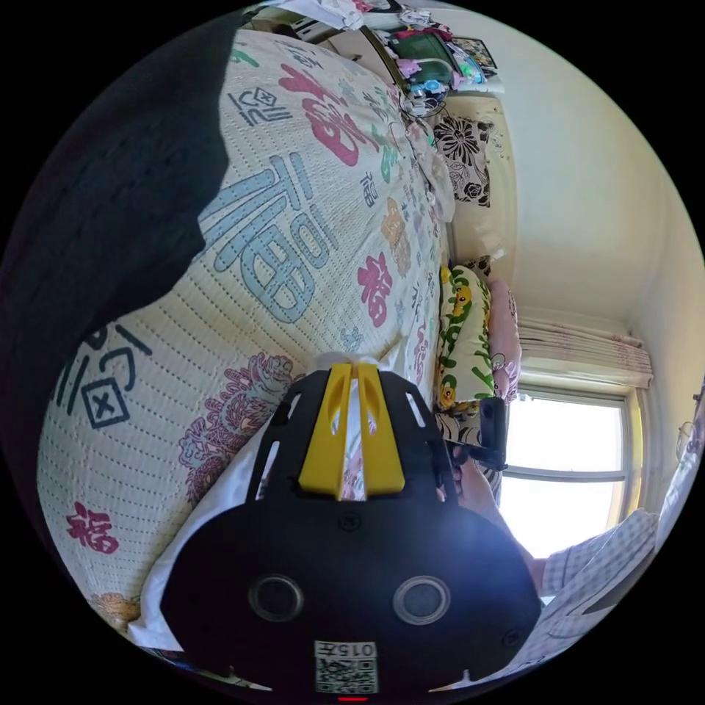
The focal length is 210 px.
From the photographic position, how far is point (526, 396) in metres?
1.37

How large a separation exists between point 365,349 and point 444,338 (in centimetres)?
91.4

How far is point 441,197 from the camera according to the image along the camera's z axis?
2.556 ft

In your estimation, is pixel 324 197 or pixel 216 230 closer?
pixel 216 230

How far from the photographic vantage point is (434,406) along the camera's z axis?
120.0 centimetres

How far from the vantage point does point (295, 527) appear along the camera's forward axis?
0.04 meters

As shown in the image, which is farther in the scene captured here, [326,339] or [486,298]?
[486,298]

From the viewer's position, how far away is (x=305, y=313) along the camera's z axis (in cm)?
20.1

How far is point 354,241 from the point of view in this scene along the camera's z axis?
0.859ft

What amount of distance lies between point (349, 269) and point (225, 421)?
0.23m

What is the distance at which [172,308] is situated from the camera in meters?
0.09

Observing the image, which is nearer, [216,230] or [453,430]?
[216,230]

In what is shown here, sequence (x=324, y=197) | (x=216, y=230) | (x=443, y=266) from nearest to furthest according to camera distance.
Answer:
(x=216, y=230)
(x=324, y=197)
(x=443, y=266)

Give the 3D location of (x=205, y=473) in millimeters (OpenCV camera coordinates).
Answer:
(-112, 84, 116)

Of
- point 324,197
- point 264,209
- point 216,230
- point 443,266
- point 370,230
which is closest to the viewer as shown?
point 216,230

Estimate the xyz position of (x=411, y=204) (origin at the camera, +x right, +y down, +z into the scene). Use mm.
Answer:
(175, -481, 515)

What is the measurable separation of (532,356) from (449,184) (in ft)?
4.60

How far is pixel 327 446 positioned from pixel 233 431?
10.8 centimetres

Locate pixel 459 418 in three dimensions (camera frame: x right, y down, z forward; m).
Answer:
(0.675, 0.376, 1.203)

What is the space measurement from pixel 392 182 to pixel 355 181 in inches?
8.77

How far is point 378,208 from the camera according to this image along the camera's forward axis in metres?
0.32

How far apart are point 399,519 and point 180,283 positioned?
15.8 cm

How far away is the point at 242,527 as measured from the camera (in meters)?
0.04
